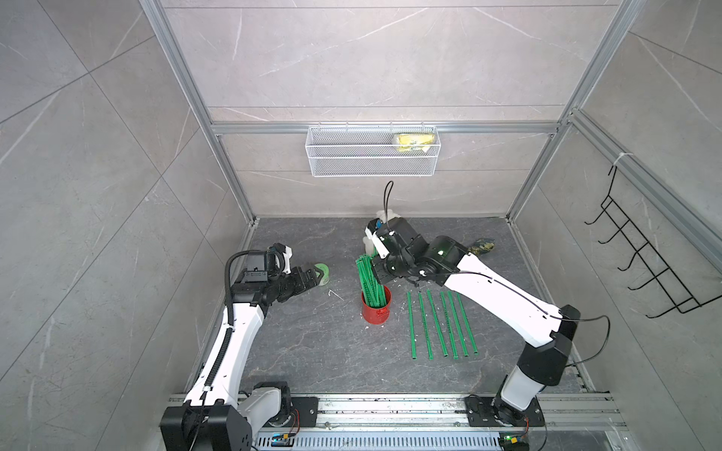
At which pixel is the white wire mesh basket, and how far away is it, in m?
(410, 150), 0.908 m
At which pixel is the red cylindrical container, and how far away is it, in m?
(375, 316), 0.853 m
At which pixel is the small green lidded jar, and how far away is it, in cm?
(323, 267), 100.3 cm
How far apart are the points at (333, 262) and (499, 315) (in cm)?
69.7
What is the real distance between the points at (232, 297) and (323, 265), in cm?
47.8
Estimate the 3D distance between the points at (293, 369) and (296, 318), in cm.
16.1
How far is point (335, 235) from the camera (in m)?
1.17
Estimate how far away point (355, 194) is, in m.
1.18
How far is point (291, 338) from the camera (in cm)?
88.8
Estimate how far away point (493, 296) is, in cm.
45.9
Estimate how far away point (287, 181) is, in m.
1.13
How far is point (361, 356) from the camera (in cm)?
85.1
